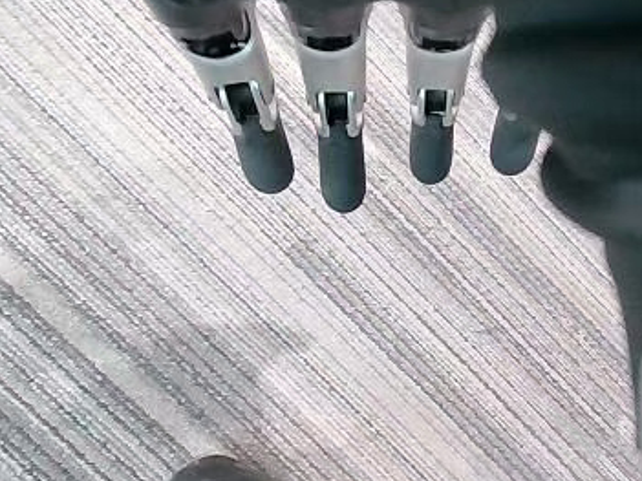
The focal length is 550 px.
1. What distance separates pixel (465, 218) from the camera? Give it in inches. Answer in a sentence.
The range from the camera to pixel (465, 218) is 17.4 in.
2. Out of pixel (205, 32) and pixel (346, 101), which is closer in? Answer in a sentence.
In the depth comparison of pixel (205, 32) and pixel (346, 101), the closer one is pixel (205, 32).
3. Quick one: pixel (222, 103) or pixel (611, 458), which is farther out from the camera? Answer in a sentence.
Seen from the camera, of pixel (611, 458) and pixel (222, 103) the further one is pixel (611, 458).
